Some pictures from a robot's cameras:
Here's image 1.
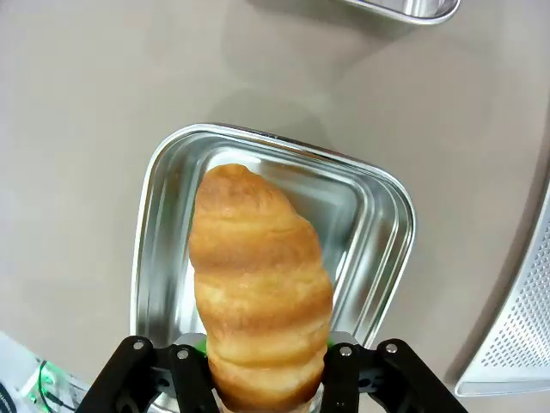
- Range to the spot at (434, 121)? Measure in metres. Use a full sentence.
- The spot at (434, 121) appears at a camera distance of 0.168 metres.
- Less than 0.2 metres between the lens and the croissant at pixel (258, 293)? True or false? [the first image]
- True
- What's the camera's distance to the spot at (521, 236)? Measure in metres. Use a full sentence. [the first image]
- The distance between the lens and the spot at (521, 236) is 0.183 metres.
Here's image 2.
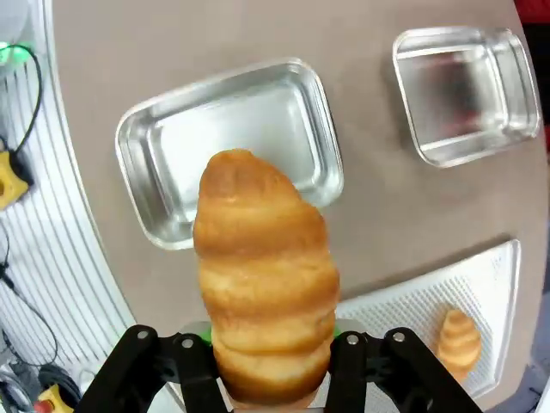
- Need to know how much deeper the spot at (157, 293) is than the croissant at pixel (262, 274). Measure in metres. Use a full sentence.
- The range offset of the spot at (157, 293) beyond the croissant at pixel (262, 274) is 0.249 metres.
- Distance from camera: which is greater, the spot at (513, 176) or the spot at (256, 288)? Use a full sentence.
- When the spot at (513, 176) and the spot at (256, 288) are compared by camera distance, the farther is the spot at (513, 176).
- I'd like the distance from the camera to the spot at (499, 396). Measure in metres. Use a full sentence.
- Looking through the camera, the spot at (499, 396) is about 0.430 metres away.
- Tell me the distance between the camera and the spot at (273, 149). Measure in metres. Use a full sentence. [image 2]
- The distance from the camera to the spot at (273, 149) is 0.304 metres.
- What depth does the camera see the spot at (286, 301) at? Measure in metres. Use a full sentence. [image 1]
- The spot at (286, 301) has a depth from the camera of 0.090 metres.
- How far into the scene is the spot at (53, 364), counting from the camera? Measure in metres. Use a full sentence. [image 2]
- The camera sees the spot at (53, 364) at a depth of 0.540 metres.
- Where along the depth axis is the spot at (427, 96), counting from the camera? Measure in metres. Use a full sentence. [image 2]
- The spot at (427, 96) appears at a camera distance of 0.297 metres.
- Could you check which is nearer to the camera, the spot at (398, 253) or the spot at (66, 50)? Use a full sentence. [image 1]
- Depth-wise, of the spot at (398, 253) and the spot at (66, 50), the nearer is the spot at (398, 253).
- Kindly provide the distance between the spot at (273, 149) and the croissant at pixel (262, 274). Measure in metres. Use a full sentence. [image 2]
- The segment joining the spot at (273, 149) and the croissant at pixel (262, 274) has a length of 0.227 metres.
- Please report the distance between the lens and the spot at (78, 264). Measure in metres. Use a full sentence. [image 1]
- The spot at (78, 264) appears at a camera distance of 0.210 metres.
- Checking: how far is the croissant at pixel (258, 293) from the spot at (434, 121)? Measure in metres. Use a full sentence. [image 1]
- The croissant at pixel (258, 293) and the spot at (434, 121) sit about 0.152 metres from each other.
